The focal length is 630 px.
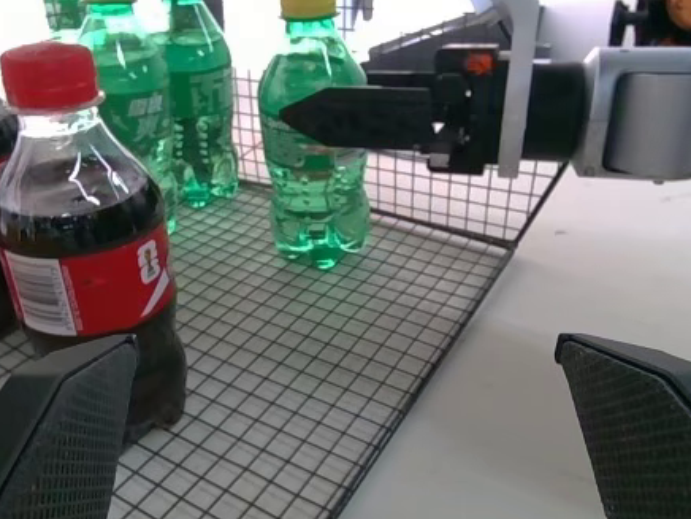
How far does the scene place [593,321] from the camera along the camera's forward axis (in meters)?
0.35

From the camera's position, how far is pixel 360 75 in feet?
1.05

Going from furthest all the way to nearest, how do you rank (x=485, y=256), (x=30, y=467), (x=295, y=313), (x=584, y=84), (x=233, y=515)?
(x=485, y=256) → (x=295, y=313) → (x=584, y=84) → (x=233, y=515) → (x=30, y=467)

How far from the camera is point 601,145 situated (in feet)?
0.93

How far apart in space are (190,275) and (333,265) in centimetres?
8.6

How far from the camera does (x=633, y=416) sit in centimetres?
8.4

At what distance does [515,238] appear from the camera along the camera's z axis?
409 millimetres

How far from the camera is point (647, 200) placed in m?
0.49

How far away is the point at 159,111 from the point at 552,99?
215 mm

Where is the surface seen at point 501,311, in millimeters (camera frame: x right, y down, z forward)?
(85, 29, 350)

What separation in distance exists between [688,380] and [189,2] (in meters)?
0.39

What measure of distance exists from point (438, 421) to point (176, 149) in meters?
0.25

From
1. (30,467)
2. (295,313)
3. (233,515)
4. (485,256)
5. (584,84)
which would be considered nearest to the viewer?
(30,467)

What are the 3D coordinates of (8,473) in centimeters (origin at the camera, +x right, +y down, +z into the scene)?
(-3.4, 2.1, 5.8)

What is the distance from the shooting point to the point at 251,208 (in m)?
0.45

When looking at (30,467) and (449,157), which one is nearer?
(30,467)

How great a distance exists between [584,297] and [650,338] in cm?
4.3

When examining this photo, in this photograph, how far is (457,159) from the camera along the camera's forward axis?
0.989 feet

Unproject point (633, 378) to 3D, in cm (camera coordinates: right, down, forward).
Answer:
(3.8, 1.6, 8.4)

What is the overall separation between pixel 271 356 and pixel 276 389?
24 mm

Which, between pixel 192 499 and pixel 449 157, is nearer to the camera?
pixel 192 499

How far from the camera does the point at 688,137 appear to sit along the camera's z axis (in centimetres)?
27.2

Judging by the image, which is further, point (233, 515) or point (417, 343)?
point (417, 343)
